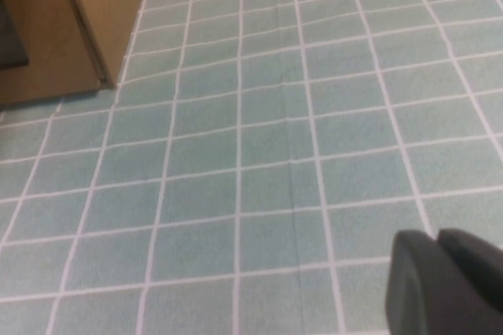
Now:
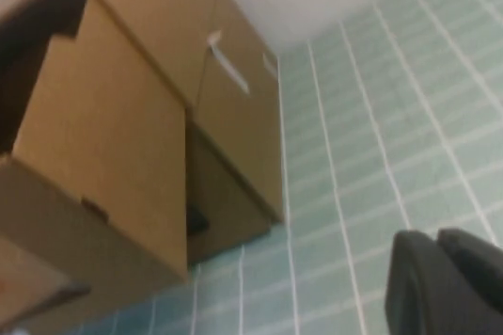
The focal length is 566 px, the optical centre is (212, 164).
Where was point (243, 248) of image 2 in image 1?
[61, 104]
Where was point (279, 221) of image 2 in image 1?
[110, 86]
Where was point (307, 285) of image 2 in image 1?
[117, 154]
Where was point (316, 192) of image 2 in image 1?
[158, 66]
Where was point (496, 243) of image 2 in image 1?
[321, 147]
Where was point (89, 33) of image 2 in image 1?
out of view
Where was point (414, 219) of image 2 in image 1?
[248, 111]
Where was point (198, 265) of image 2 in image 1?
[3, 112]
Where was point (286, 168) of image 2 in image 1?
[135, 37]
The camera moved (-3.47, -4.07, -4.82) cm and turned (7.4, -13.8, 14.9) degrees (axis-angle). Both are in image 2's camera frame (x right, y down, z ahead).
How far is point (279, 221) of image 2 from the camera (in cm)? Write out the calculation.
Same point in image 1: (110, 86)
Lens distortion: small
Without the rotation = (110, 86) rotated by (-7.4, 13.8, -14.9) degrees = (240, 170)
Parallax in y = 170 - 221 = -51 px
Pixels from centre = 170 - 164 = 6 px
Depth = (focal length × move down - pixels from centre × move ahead) / parallax = (566 × (-4.07) - 6 × (-4.82)) / (-51) = (-2303.62 - (-28.92)) / (-51) = -2274.7 / (-51) = 44.6 cm
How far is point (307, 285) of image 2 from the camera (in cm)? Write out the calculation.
Same point in image 1: (117, 154)
Lens distortion: small
Without the rotation = (117, 154) rotated by (-7.4, 13.8, -14.9) degrees = (263, 234)
Parallax in y = 234 - 285 = -51 px
Pixels from centre = 234 - 164 = 70 px
Depth = (focal length × move down - pixels from centre × move ahead) / parallax = (566 × (-4.07) - 70 × (-4.82)) / (-51) = (-2303.62 - (-337.4)) / (-51) = -1966.22 / (-51) = 38.6 cm
